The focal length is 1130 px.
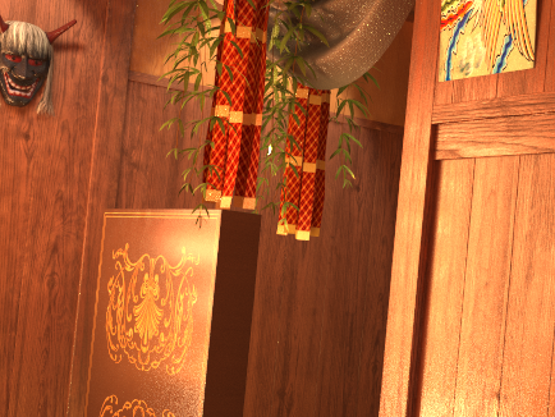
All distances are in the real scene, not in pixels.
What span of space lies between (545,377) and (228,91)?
1638 mm

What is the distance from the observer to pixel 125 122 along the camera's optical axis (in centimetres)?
528

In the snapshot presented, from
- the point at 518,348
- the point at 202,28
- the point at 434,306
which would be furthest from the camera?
the point at 202,28

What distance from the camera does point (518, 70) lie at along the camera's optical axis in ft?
9.22

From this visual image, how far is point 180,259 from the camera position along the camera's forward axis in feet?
12.5

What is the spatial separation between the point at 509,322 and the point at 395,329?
442 mm

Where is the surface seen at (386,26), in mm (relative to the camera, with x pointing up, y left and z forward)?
(562, -337, 3509)

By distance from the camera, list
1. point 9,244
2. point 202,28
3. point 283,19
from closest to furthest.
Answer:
point 202,28 < point 283,19 < point 9,244

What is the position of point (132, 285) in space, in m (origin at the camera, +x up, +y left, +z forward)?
(-0.27, 0.49, 4.07)

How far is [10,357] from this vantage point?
5017 millimetres

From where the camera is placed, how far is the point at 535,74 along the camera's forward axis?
275 cm

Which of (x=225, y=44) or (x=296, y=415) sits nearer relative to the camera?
(x=225, y=44)

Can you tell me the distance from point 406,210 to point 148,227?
46.2 inches

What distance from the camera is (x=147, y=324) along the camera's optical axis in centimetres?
395

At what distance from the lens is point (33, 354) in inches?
199

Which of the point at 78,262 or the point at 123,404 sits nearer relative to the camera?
the point at 123,404

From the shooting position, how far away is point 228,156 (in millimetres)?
3805

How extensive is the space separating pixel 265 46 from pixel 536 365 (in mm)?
1662

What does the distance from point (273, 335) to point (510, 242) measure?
2.96 m

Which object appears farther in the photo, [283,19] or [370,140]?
[370,140]

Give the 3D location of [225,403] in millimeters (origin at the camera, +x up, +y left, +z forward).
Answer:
(-620, 161, 3655)

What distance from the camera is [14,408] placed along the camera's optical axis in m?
5.02

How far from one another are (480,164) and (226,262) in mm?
1037
